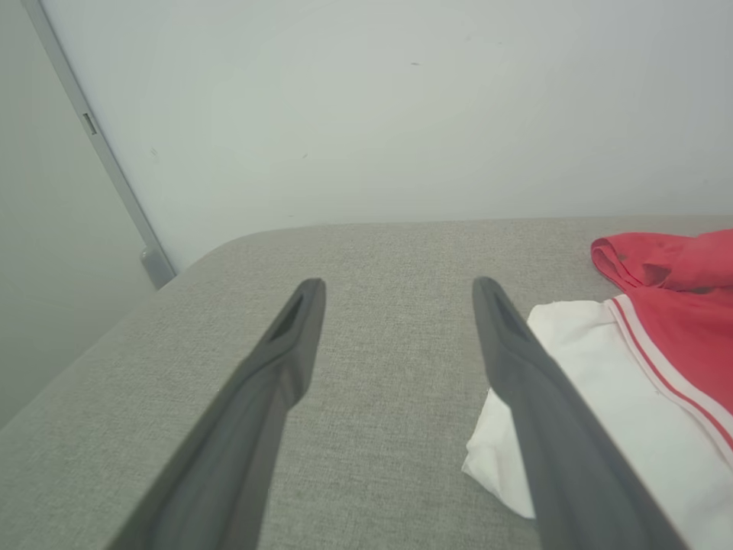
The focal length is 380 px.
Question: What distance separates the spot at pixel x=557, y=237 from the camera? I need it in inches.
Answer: ~14.0 inches

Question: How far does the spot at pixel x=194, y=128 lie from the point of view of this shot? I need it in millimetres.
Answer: ~691 millimetres

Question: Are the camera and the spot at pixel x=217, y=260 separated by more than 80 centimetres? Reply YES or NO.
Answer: NO

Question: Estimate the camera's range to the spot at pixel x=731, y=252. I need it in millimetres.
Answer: ~213 millimetres

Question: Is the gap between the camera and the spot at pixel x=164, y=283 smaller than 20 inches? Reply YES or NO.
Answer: NO

